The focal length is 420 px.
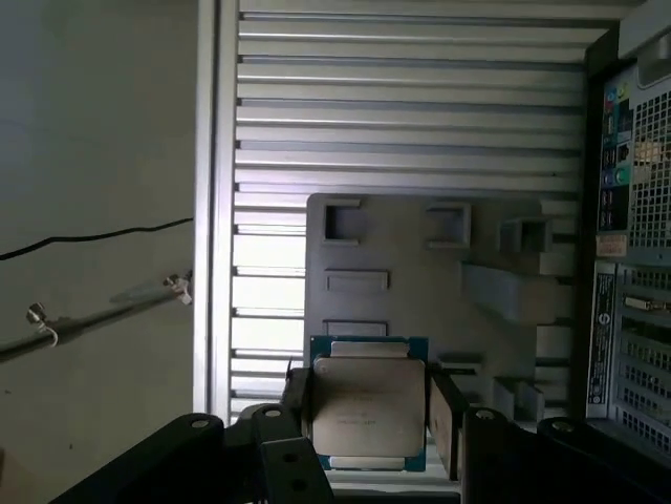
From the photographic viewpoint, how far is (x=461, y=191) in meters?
0.388

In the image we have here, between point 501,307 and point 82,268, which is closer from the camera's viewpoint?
point 501,307

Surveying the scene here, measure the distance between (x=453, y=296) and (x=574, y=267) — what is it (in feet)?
0.389

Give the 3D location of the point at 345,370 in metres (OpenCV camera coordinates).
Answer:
(0.003, 0.042, 0.156)

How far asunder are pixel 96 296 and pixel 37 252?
0.754 ft

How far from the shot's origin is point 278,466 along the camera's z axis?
88mm

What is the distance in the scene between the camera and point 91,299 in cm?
125.1

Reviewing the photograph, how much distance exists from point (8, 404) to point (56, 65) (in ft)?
3.421

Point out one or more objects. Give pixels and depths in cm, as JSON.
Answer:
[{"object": "cpu", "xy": [369, 407], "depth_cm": 15.6}]

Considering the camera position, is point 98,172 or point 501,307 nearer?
point 501,307

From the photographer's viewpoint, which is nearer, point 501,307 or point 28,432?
point 501,307

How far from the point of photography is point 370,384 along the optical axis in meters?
0.156

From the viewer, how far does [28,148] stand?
48.86 inches

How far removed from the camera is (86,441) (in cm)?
126.7

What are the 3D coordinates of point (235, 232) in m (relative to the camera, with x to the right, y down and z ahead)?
(-0.096, -0.023, 0.394)

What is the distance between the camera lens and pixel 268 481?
0.272 feet

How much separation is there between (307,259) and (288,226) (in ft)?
0.122

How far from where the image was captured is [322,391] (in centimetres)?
15.7
